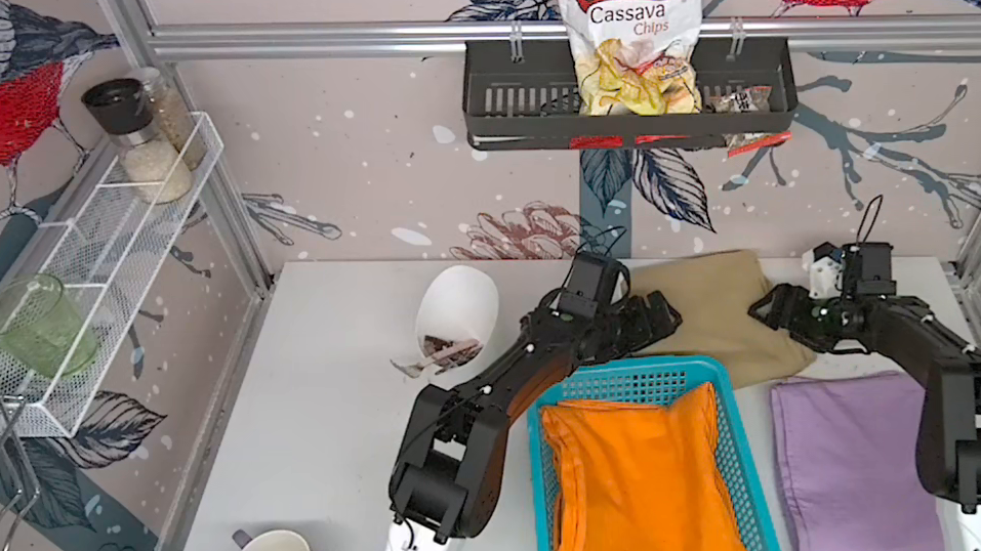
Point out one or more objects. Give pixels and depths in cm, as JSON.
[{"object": "black lid spice jar", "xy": [156, 174], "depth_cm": 84.4}, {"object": "small red snack packet", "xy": [774, 138], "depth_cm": 91.8}, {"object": "red cassava chips bag", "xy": [634, 38], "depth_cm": 85.4}, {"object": "clear spice jar", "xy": [175, 118], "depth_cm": 87.1}]
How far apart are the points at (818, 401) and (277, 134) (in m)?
0.87
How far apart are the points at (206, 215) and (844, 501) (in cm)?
99.9
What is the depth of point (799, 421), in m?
1.00
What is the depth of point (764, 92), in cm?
93.1
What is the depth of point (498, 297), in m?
0.98
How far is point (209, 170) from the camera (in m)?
0.92
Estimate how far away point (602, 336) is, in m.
0.92
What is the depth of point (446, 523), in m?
0.69
